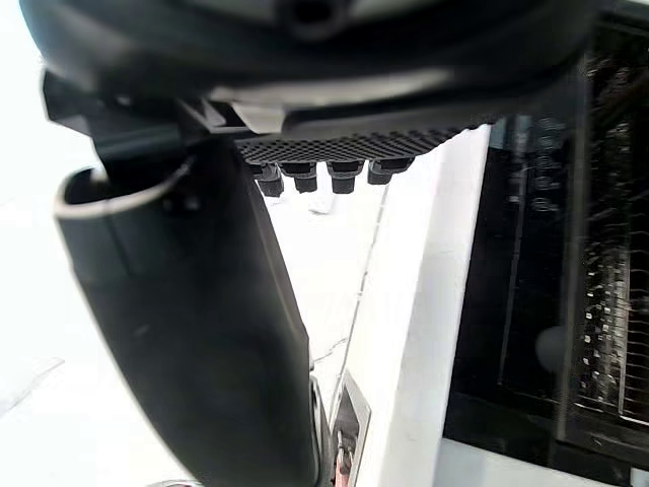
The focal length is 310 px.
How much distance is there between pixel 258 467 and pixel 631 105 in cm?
52.0

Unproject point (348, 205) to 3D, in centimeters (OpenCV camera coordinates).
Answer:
(5.6, -12.3, 87.4)

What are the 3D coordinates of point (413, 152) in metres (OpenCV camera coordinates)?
(0.023, -0.026, 0.084)

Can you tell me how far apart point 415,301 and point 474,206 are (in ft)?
0.330

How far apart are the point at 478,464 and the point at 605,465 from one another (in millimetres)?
116

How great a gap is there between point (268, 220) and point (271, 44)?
0.112ft

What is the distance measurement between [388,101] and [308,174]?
70 mm

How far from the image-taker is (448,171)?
0.269 metres

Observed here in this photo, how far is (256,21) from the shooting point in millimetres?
41

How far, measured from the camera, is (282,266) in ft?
0.237

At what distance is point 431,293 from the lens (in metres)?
0.240

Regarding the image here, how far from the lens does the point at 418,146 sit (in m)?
0.079

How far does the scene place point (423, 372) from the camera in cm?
22.4

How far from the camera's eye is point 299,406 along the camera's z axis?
7.3cm

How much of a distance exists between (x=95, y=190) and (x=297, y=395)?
0.058m

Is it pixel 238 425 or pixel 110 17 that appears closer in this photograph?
pixel 110 17

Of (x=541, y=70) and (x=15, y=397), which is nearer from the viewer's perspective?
(x=541, y=70)

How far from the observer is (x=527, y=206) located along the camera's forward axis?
303 millimetres

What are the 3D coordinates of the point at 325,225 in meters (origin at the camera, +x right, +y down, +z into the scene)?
(-0.010, -0.064, 0.858)

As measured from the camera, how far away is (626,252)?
309 millimetres

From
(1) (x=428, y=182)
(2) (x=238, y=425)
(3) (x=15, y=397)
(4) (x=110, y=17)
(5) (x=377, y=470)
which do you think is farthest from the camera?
(3) (x=15, y=397)

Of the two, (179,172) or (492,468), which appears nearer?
(179,172)

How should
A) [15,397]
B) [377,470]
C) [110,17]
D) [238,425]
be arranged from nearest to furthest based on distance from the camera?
1. [110,17]
2. [238,425]
3. [377,470]
4. [15,397]
